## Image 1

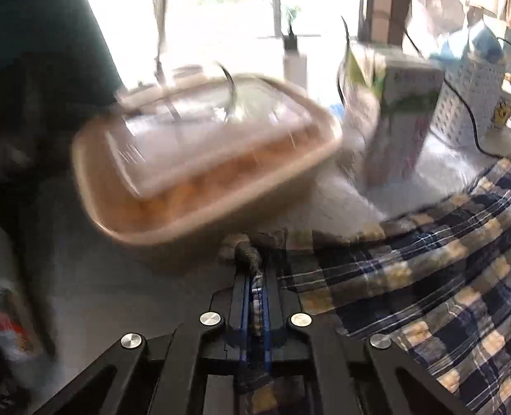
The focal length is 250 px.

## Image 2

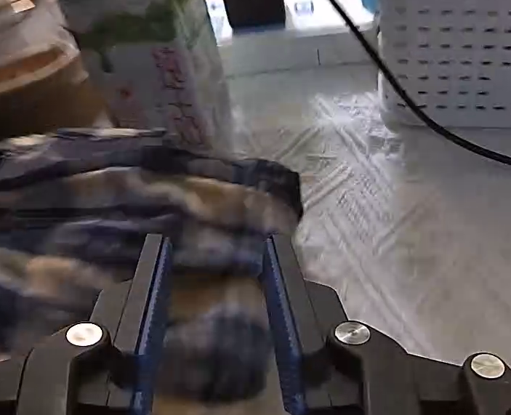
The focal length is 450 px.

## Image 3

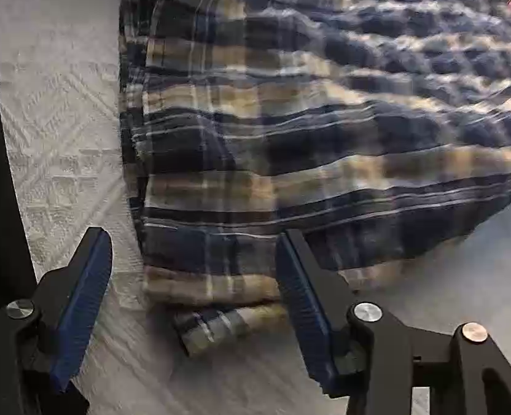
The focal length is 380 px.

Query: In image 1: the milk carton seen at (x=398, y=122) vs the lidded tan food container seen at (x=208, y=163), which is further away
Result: milk carton
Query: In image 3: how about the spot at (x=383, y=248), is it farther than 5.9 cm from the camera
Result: Yep
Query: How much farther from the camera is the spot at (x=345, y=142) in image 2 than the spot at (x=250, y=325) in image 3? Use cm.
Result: 10.9
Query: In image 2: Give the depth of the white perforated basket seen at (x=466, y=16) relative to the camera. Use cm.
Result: 17.0
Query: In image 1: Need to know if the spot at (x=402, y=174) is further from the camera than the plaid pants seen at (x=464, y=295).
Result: Yep
